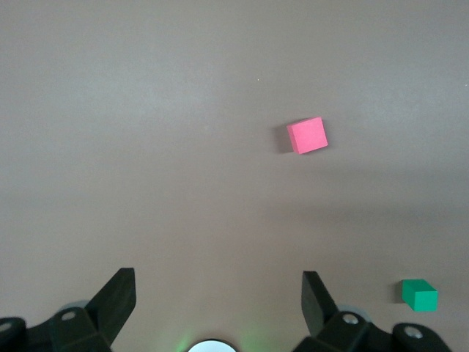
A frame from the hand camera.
Any idea how wide the pink cube is?
[a] 0.01 m
[b] 0.04 m
[c] 0.07 m
[d] 0.02 m
-> [c]
